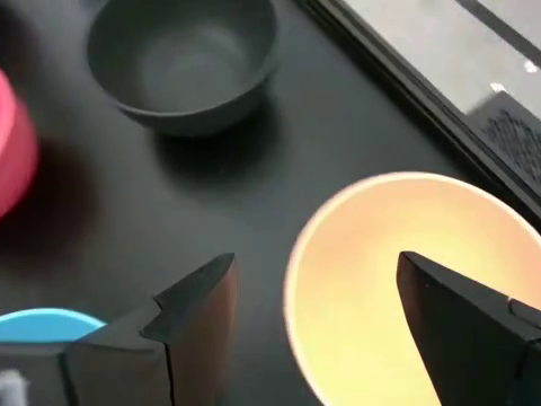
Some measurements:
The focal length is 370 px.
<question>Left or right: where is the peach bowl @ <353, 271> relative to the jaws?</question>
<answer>Hmm, right.</answer>
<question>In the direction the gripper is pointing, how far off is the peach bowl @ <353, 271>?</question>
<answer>Approximately 10.7 cm.</answer>
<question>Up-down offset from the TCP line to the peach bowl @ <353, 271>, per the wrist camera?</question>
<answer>That's 6.6 cm down, gripper frame.</answer>
